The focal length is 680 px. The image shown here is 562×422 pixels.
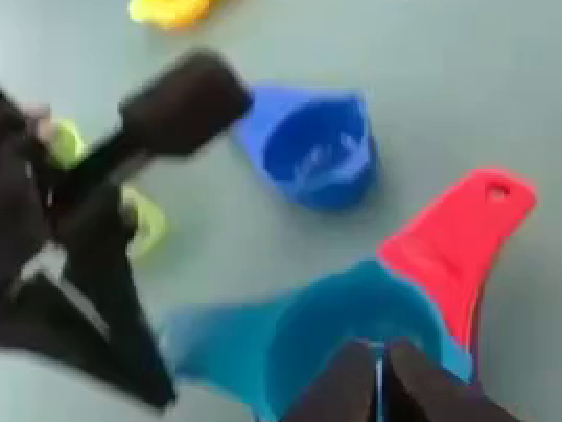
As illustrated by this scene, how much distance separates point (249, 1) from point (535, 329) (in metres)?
0.293

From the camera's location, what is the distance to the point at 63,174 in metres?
0.230

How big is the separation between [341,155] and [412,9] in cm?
11.0

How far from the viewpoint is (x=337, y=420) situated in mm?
74

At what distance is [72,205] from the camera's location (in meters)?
0.229

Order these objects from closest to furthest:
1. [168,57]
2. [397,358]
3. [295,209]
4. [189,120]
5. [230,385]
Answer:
[397,358] < [189,120] < [230,385] < [295,209] < [168,57]

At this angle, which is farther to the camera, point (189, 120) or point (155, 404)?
point (155, 404)

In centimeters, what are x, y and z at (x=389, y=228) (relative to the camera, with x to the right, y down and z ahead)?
(5.3, 0.9, 32.9)

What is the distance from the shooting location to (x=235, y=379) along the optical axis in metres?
0.257

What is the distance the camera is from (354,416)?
0.074m

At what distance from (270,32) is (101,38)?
138mm

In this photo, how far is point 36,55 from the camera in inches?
20.56

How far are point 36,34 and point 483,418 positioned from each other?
0.532m

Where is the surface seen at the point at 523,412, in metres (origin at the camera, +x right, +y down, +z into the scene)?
(0.097, 0.081, 0.262)

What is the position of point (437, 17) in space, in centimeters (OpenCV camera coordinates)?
(9.1, -11.1, 39.2)

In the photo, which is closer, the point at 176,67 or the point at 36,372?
the point at 176,67

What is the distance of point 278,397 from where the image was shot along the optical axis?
246 millimetres

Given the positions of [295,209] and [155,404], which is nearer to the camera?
[155,404]

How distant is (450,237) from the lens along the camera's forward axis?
0.824 feet

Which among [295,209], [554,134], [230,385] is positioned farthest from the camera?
[295,209]

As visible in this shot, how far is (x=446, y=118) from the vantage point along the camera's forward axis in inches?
13.85

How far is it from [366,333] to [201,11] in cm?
29.1

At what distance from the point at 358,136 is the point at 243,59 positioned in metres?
0.122
